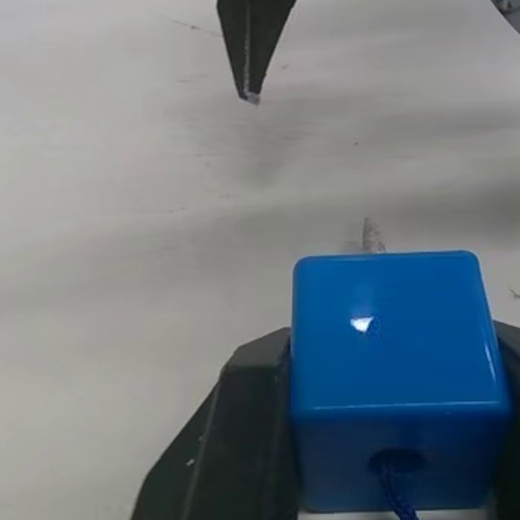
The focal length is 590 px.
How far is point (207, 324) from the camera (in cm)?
12.0
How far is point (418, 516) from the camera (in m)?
0.09
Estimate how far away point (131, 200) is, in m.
0.15
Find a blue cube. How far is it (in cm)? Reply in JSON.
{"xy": [397, 369], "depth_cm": 7.7}
